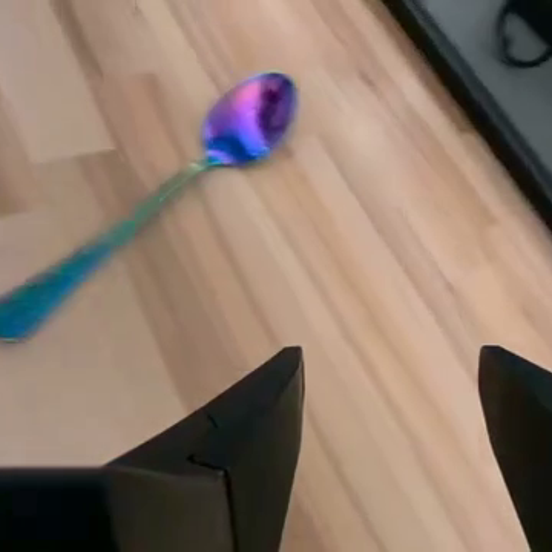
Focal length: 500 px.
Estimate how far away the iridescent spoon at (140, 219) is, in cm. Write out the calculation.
Actual span ~ 20.0 cm
Endpoints: (5, 341), (293, 83)
Span in pixels = sqrt((293 - 5)**2 + (341 - 83)**2) = 387 px
Distance from the camera = focal length * actual span / span in pixels = 500 * 20.0 / 387 = 25.8 cm
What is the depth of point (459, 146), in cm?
37.4
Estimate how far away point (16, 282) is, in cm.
21.9
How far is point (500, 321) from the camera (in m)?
0.311
